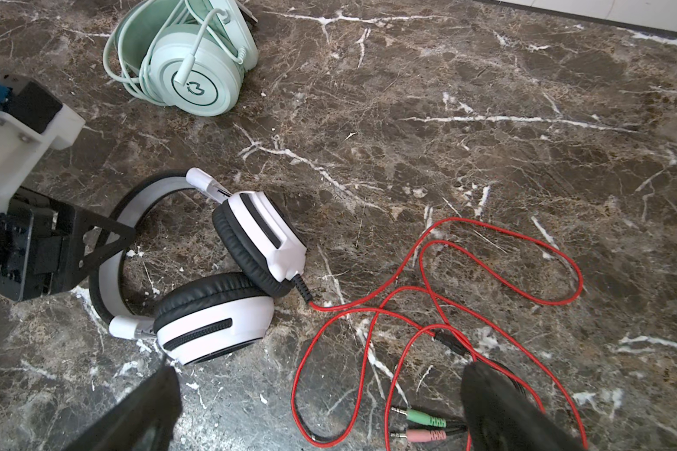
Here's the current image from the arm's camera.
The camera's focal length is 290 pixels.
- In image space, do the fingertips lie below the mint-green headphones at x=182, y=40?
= yes
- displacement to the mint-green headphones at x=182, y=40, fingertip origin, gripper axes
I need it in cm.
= 14.4 to the left, 10.1 up and 29.4 forward
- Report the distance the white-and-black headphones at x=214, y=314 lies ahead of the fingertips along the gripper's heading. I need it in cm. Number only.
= 10.5
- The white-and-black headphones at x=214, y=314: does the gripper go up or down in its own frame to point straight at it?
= down
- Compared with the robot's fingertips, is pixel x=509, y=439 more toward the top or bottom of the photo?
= bottom
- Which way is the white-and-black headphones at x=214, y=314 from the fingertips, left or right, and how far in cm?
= 8.0 to the left
